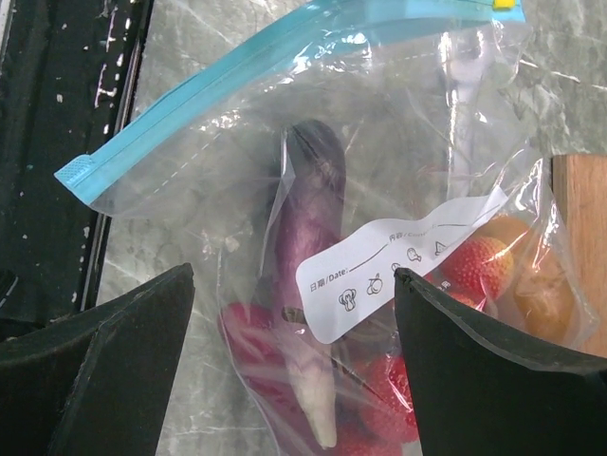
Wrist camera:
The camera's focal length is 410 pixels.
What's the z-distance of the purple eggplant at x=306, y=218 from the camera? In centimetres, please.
21.6 centimetres from the camera.
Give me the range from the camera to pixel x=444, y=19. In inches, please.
Looks like 8.1 inches.
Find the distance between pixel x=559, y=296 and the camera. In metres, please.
Its depth is about 0.228 metres.
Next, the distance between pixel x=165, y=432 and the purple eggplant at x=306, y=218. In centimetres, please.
Close to 16.0 centimetres.
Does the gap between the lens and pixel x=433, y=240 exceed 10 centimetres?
yes
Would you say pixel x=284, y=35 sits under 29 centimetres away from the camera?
yes
